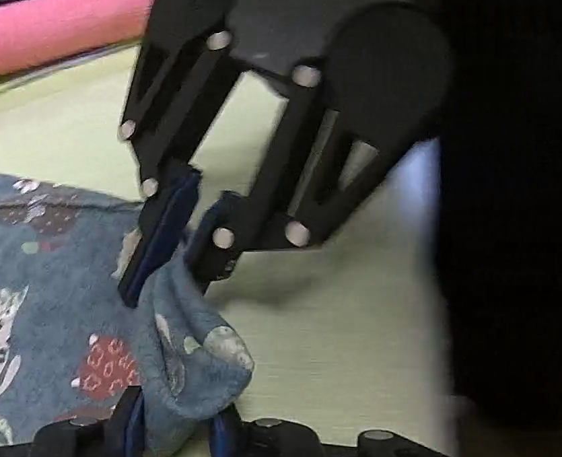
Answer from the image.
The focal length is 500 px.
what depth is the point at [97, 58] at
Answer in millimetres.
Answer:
541mm
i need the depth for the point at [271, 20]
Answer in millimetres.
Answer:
150mm
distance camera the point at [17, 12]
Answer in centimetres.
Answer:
50.6cm
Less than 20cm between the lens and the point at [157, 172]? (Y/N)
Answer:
Y
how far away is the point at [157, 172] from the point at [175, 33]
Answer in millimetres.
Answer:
48mm
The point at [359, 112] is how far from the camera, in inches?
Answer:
5.6in
